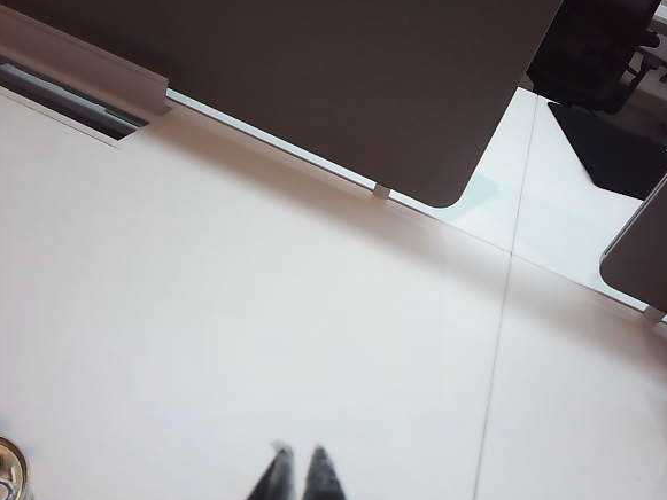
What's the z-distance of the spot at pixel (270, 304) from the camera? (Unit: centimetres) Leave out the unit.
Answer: 53.2
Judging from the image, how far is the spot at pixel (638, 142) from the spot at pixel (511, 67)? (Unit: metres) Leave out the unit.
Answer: 0.854
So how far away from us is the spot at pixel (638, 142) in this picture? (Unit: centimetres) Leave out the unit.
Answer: 123.5
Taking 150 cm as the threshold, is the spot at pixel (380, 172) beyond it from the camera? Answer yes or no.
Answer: no
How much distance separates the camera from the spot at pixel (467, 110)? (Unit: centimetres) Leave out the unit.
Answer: 61.8
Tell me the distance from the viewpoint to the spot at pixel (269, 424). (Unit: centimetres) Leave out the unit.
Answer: 43.1
